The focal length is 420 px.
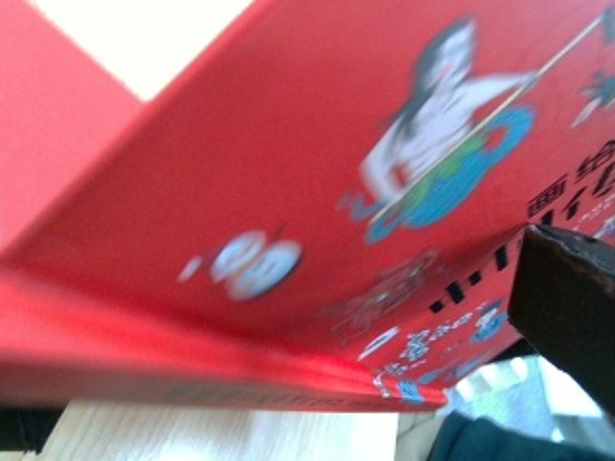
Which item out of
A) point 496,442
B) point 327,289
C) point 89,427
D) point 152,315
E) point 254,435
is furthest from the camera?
point 496,442

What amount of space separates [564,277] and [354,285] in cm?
3.8

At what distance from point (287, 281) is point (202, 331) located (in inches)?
0.74

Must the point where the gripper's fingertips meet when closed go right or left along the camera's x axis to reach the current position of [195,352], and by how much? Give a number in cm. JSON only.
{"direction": "left", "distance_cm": 2.0}

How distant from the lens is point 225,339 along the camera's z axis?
0.082m

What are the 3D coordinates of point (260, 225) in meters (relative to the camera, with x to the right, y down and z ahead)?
(-0.007, -0.001, 0.064)

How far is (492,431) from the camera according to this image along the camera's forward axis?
420 millimetres

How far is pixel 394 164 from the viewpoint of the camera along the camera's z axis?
65 millimetres

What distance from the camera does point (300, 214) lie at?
0.212ft

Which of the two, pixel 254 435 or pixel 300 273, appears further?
pixel 254 435

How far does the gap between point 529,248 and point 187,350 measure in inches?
2.65

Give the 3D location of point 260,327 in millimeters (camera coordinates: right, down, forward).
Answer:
(-10, 20, 86)

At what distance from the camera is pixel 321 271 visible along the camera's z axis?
0.254 feet

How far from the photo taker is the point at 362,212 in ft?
0.242

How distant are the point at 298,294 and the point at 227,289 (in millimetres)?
17

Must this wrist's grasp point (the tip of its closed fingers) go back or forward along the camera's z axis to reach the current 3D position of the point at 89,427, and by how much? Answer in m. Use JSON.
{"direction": "forward", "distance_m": 0.071}

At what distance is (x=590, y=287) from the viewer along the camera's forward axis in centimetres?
7.3

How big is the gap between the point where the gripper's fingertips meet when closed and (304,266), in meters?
0.038

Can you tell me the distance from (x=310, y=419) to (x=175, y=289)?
0.837 ft

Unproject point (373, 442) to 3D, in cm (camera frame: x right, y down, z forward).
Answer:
(5.0, 16.3, 32.4)

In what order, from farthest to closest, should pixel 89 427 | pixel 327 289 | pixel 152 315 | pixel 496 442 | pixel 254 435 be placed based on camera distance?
pixel 496 442 > pixel 254 435 > pixel 89 427 > pixel 327 289 > pixel 152 315

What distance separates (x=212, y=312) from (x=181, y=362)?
0.033 ft

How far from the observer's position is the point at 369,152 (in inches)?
2.41

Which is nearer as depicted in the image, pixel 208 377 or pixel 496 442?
pixel 208 377

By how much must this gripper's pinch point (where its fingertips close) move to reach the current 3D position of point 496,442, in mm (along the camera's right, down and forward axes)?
(176, 197, 293)

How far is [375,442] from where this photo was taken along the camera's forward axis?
32.5 cm

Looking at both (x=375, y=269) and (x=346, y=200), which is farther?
(x=375, y=269)
